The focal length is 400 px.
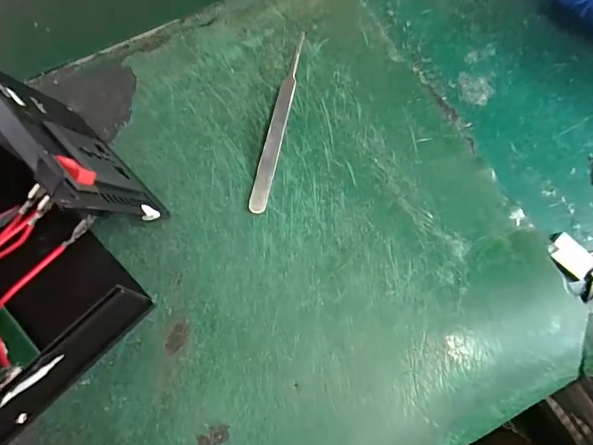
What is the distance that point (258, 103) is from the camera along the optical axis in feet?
0.82

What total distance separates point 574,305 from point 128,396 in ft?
0.77

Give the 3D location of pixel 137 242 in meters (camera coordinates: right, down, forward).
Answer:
(-0.089, 0.011, 0.217)

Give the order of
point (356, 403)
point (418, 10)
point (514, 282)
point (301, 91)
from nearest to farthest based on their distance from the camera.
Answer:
point (356, 403) → point (514, 282) → point (301, 91) → point (418, 10)

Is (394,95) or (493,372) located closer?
(493,372)

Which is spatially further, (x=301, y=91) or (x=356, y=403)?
(x=301, y=91)

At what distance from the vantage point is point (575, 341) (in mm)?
222

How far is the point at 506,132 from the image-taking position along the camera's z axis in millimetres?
262

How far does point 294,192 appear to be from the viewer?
235 millimetres

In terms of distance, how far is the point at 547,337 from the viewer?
0.22 m

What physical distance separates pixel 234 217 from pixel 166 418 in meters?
0.11

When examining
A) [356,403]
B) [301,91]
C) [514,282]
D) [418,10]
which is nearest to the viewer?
[356,403]

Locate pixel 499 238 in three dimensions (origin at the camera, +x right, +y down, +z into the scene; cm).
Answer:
(11.3, 0.9, 23.7)

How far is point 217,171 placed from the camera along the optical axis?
234mm

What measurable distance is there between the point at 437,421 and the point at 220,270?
134mm

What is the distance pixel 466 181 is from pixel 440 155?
2.1cm

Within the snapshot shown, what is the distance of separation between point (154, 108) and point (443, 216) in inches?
7.23

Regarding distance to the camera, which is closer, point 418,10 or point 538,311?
point 538,311

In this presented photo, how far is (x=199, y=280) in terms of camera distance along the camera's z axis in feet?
0.70

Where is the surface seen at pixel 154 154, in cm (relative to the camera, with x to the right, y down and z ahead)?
(-8.5, -4.0, 23.2)

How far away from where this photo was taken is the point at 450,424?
20.9 cm

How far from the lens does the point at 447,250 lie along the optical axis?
0.23 m
